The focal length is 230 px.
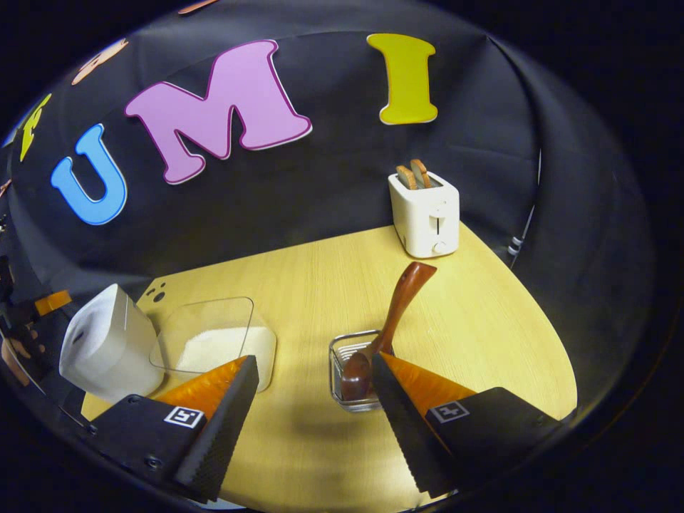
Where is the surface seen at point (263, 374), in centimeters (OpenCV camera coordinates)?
(-11.4, 20.7, 29.5)

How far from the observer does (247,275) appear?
0.597 m

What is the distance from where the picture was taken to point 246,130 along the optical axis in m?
0.373

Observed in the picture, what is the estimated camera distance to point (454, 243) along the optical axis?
0.488 metres

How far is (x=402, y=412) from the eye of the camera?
81 millimetres

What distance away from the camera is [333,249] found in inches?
24.63

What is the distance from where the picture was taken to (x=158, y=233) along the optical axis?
50.6cm

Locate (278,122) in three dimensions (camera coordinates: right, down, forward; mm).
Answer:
(-115, -313, 380)

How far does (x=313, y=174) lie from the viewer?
0.511m

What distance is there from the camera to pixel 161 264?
603 millimetres

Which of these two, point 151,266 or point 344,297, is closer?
point 344,297

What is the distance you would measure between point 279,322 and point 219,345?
13.7 centimetres

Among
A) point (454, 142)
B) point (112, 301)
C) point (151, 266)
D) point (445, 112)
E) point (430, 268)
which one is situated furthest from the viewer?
point (151, 266)

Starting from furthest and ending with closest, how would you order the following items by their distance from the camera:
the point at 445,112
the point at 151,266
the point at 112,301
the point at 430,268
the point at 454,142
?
the point at 151,266
the point at 454,142
the point at 445,112
the point at 112,301
the point at 430,268

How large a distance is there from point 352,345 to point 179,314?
34.2 centimetres

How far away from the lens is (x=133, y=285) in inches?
24.17

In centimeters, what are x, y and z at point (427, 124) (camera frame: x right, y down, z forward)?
(23.0, -36.9, 45.5)

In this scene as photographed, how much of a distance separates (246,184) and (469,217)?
2.096 feet

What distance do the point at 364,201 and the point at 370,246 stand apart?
0.138 metres

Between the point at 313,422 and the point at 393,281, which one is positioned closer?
the point at 313,422

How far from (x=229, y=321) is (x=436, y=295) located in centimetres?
41.3

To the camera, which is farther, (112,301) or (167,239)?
(167,239)

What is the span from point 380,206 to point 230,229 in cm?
42.3
